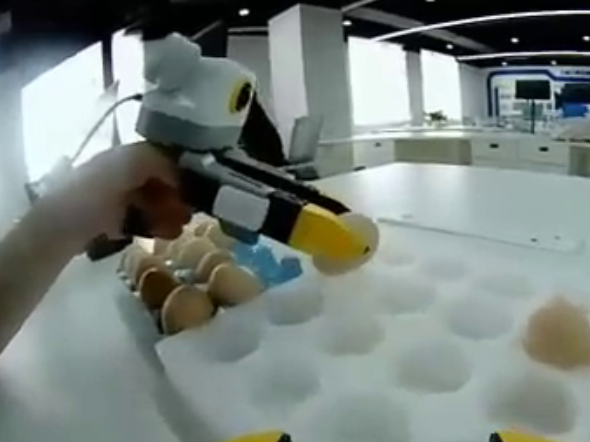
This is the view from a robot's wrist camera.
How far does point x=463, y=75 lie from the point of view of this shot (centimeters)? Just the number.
565.0
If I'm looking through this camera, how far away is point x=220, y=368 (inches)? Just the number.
7.4
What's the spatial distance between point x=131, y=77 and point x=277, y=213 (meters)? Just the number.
4.784
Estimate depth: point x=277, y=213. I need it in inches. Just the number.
8.7
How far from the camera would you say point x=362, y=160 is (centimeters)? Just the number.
356.9
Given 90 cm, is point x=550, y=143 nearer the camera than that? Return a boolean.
false
